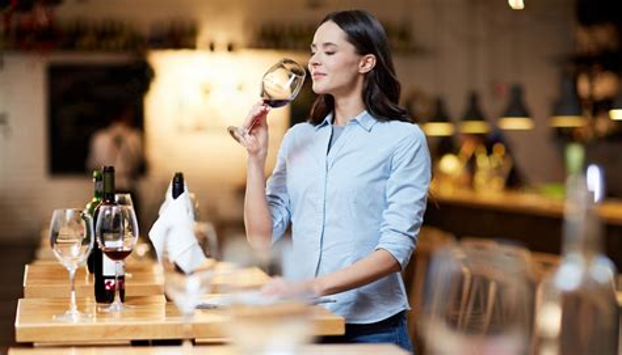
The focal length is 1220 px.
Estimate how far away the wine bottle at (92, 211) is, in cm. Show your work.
Opposite edges: (99, 168), (87, 267)
True size ~ 31.0 cm
Size in pixels = sqrt((99 - 87)**2 + (267 - 168)**2) = 100 px
Depth = focal length * true size / size in pixels = 1220 * 31.0 / 100 = 378.2 cm
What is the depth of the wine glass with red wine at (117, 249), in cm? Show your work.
Opposite edges: (116, 204), (116, 311)
True size ~ 26.3 cm
Size in pixels = 311 - 204 = 107 px
Depth = focal length * true size / size in pixels = 1220 * 26.3 / 107 = 299.9 cm
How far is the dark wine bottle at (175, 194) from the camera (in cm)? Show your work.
Opposite edges: (177, 172), (177, 271)
True size ~ 26.4 cm
Size in pixels = 271 - 172 = 99 px
Depth = focal length * true size / size in pixels = 1220 * 26.4 / 99 = 325.3 cm
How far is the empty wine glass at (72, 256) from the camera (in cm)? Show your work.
Opposite edges: (71, 208), (71, 321)
True size ~ 27.1 cm
Size in pixels = 321 - 208 = 113 px
Depth = focal length * true size / size in pixels = 1220 * 27.1 / 113 = 292.6 cm
